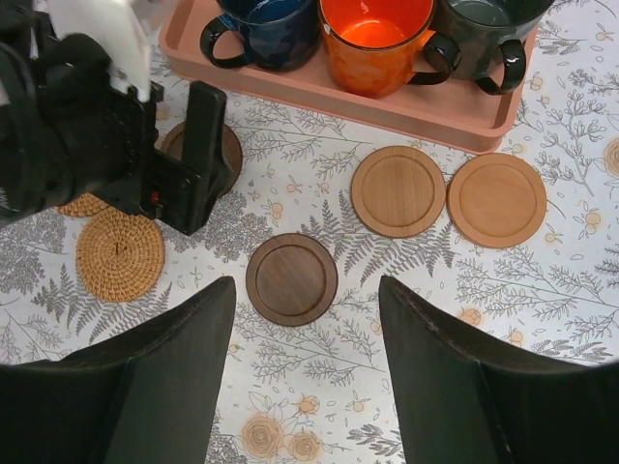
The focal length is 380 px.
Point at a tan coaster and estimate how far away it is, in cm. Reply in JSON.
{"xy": [121, 250], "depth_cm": 38.9}
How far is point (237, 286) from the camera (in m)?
0.379
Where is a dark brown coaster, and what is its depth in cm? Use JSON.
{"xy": [291, 277], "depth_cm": 36.8}
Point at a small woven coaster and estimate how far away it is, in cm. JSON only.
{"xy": [87, 205], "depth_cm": 39.9}
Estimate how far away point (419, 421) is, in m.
0.096
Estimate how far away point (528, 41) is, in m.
0.334
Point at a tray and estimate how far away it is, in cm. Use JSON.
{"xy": [450, 113], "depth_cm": 35.7}
